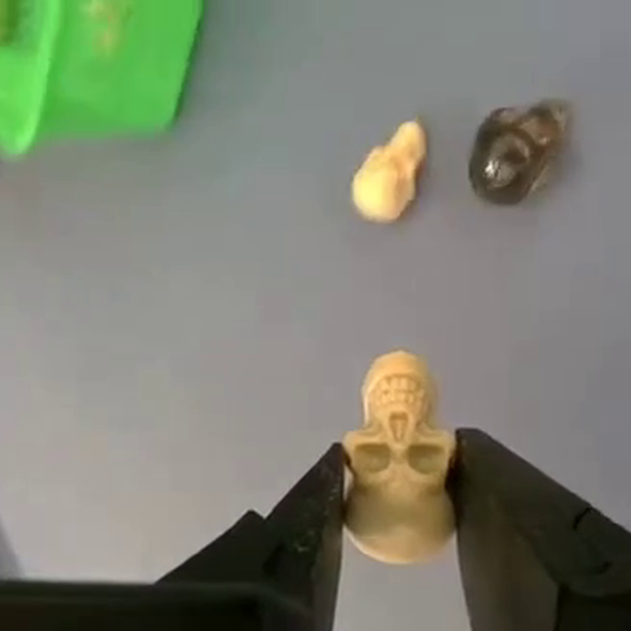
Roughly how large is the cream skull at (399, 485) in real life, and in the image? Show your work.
Actual size ≈ 3.2 cm
Opposite edges: (399, 353), (399, 562)
Apparent size = 562 - 353 = 209 px
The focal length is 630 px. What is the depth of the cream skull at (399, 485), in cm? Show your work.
Distance = focal length · actual size / apparent size = 630 · 3.2 / 209 = 9.6 cm
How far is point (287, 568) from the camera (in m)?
0.06
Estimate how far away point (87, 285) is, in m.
0.24
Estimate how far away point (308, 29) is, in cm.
17.2
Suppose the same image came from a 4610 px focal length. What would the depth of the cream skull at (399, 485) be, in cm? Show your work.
Distance = focal length · actual size / apparent size = 4610 · 3.2 / 209 = 70.6 cm
